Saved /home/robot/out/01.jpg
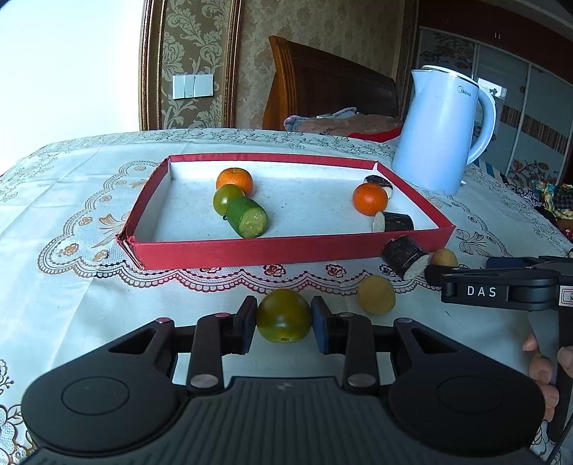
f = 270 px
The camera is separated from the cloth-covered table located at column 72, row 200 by 27.8 cm.
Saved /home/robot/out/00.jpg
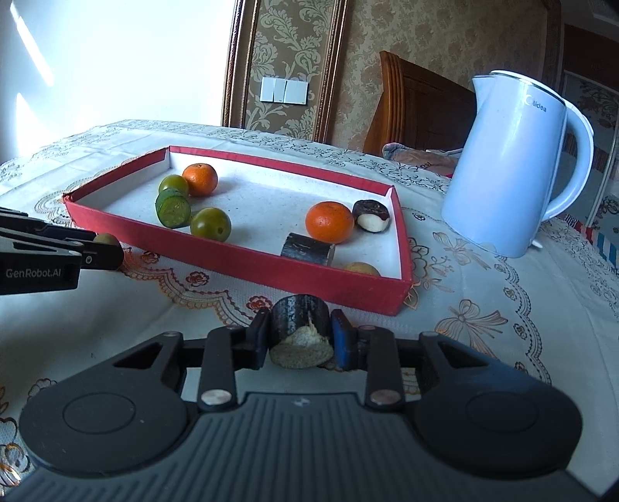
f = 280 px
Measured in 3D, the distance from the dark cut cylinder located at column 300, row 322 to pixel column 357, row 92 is 121.6 cm.
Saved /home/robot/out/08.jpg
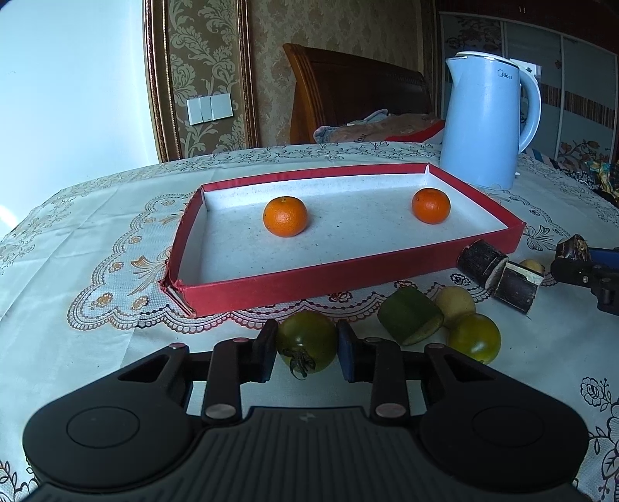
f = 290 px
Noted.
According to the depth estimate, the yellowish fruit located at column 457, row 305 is 17.0 cm from the camera.
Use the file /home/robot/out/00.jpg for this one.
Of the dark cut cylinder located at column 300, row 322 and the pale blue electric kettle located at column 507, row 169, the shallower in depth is the dark cut cylinder.
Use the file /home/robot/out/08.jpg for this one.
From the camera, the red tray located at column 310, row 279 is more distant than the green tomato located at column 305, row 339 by 6.4 cm.
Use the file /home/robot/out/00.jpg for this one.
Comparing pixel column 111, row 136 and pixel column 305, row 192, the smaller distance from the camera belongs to pixel column 305, row 192.
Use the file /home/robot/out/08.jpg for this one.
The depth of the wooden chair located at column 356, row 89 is 136.6 cm.
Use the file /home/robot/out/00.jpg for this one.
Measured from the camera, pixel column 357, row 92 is 109.9 cm away.
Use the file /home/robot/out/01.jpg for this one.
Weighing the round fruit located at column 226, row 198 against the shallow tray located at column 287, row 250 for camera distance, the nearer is the shallow tray.
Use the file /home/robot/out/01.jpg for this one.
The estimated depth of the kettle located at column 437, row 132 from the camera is 39.3 cm.
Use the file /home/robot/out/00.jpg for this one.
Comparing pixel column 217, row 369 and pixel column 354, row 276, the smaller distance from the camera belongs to pixel column 217, row 369.
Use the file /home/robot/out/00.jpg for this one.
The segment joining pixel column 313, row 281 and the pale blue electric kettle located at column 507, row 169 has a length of 28.4 cm.
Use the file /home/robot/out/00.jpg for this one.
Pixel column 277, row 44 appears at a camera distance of 82.5 cm.
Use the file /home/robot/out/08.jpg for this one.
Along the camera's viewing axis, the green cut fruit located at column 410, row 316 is 16.0 cm out.
